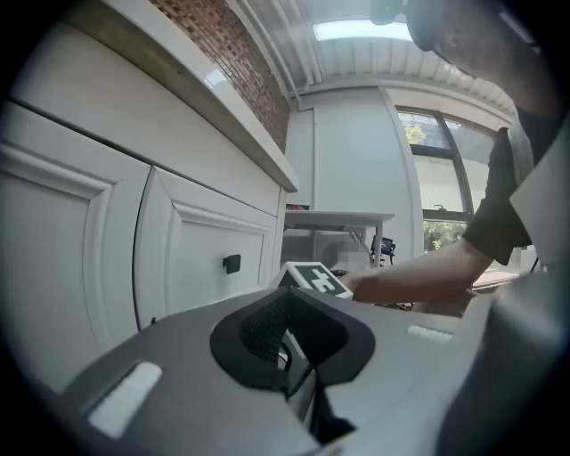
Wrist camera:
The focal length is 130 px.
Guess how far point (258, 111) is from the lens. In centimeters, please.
about 87.5 cm
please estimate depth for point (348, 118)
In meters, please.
about 1.105 m
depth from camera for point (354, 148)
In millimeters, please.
about 1066 mm
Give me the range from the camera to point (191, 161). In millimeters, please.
about 141 mm
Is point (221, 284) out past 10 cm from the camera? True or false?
true
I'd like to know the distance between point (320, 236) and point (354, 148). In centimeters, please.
about 89.0 cm
